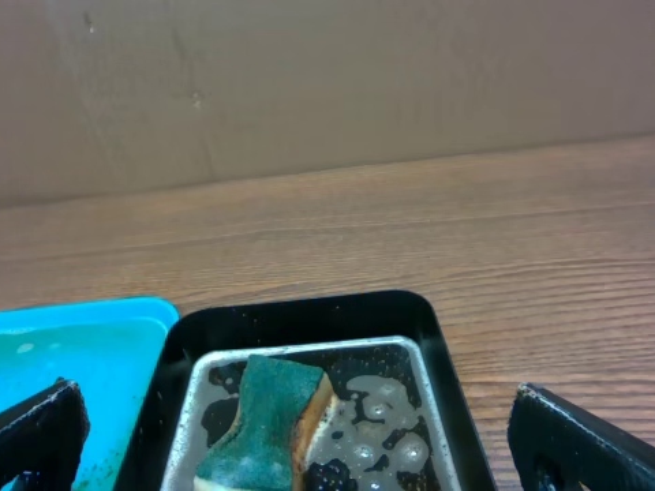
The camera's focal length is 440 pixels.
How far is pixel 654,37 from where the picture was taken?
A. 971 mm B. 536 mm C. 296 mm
B

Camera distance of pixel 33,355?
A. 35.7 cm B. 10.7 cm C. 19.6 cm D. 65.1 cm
A

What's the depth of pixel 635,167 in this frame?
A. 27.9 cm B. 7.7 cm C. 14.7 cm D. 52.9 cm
D

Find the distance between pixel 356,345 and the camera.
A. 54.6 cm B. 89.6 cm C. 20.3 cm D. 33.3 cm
D

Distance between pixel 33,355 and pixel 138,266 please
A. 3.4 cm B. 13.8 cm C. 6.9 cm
B

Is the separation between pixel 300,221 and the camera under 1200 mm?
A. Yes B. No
A

